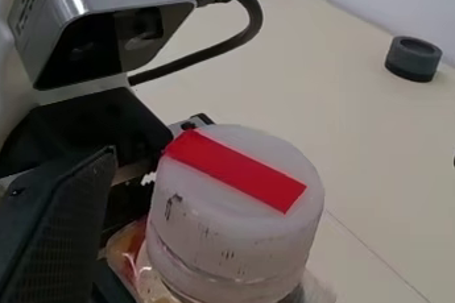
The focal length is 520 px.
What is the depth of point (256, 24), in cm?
22.1
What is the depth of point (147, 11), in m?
0.137
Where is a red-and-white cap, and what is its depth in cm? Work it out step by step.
Position in the image: (230, 211)
Edges: (152, 199), (311, 242)
Size in pixels = sqrt((311 - 152)**2 + (242 - 199)**2) = 165 px
True size ~ 3.6 cm
Distance = focal length * true size / size in pixels = 520 * 3.6 / 165 = 11.3 cm
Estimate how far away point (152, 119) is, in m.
0.178
